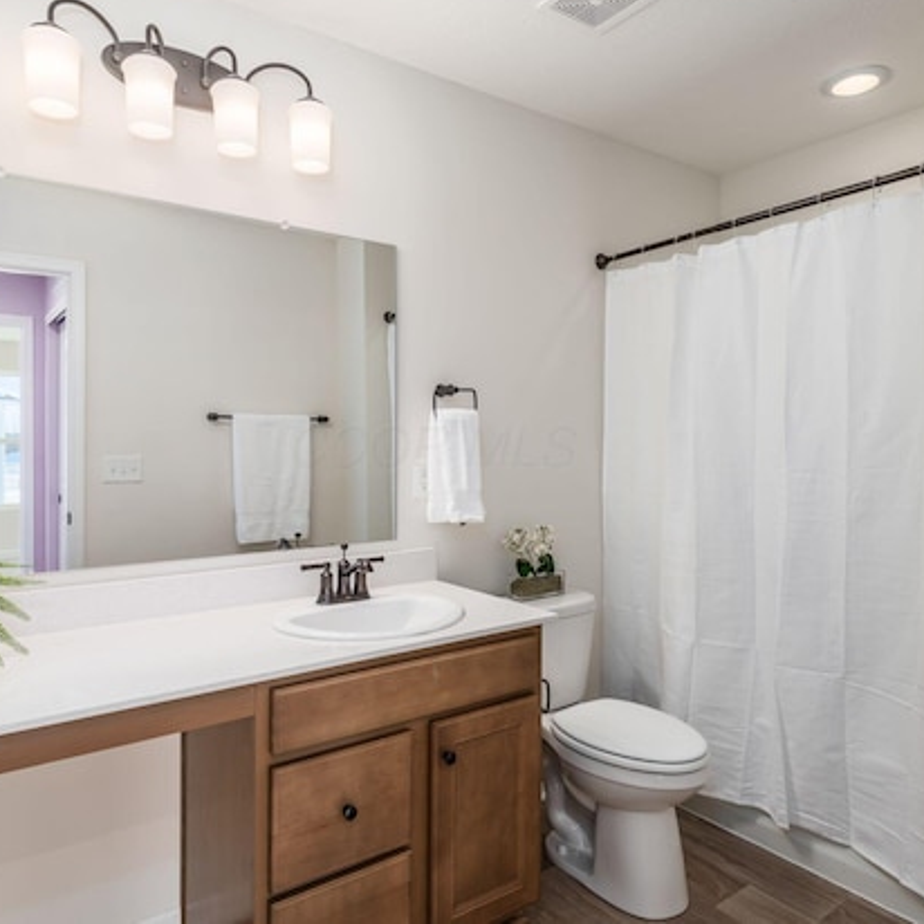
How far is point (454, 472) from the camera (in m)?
2.16
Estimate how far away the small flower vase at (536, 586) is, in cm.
233.0
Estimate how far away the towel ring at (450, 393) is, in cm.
222.1
